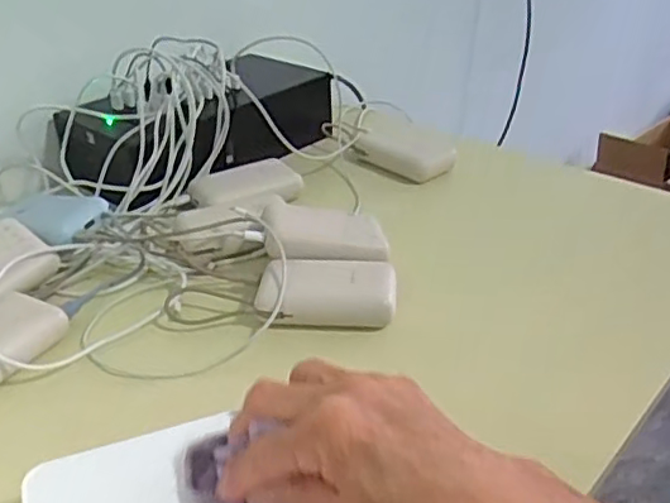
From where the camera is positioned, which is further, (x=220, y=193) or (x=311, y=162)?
(x=311, y=162)

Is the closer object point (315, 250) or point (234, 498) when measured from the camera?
point (234, 498)

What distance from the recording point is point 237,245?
0.599m

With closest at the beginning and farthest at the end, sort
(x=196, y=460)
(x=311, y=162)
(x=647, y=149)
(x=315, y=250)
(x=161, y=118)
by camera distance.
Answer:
(x=196, y=460), (x=315, y=250), (x=161, y=118), (x=311, y=162), (x=647, y=149)

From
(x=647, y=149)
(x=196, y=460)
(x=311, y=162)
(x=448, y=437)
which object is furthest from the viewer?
(x=647, y=149)

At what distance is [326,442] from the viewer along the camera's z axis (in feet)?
0.967

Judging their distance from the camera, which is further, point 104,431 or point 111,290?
point 111,290

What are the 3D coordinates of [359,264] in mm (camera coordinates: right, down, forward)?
(19, 10, 550)

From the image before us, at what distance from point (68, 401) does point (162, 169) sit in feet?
0.906

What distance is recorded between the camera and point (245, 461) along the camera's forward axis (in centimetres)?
32.5

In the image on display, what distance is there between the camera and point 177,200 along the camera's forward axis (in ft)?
2.223

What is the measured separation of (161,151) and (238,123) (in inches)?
3.40

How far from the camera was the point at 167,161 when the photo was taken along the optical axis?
67.6 centimetres

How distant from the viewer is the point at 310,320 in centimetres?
51.8

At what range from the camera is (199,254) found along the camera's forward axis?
0.597 metres

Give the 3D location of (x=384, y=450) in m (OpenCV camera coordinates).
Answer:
(0.021, 0.082, 0.292)

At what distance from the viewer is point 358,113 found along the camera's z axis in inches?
35.71

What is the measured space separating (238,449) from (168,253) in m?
0.290

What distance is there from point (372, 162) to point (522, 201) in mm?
210

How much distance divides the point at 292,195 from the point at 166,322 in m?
0.212

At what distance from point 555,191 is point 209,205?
43.8cm

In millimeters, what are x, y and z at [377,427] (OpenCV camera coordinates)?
(18, 75, 300)

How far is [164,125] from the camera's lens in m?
0.665
